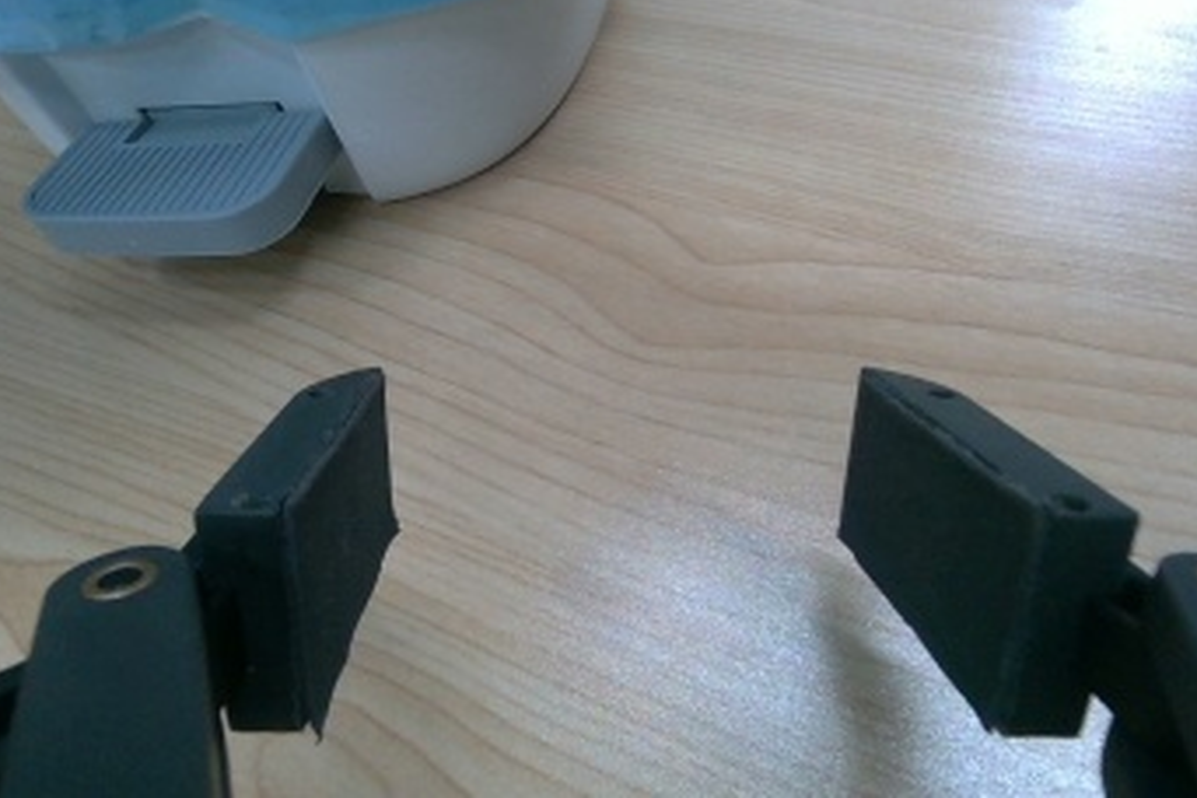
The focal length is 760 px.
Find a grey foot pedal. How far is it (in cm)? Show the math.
Location: (190, 180)
Endpoints: (40, 180), (323, 180)
Size in pixels = 323 - 40 = 283 px
Real size: about 6.7 cm
Depth = focal length * real size / size in pixels = 760 * 6.7 / 283 = 18.0 cm
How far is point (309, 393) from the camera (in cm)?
9.1
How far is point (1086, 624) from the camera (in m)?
0.068
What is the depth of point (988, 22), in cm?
19.5
